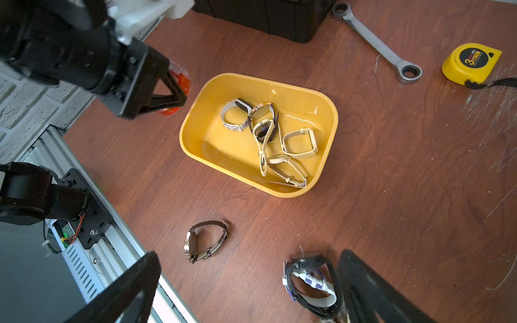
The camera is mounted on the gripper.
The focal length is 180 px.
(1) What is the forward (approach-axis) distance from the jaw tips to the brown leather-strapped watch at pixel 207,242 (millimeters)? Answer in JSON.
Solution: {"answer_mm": 156}
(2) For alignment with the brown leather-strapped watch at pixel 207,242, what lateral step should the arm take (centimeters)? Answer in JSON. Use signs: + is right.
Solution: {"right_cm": -7.6}
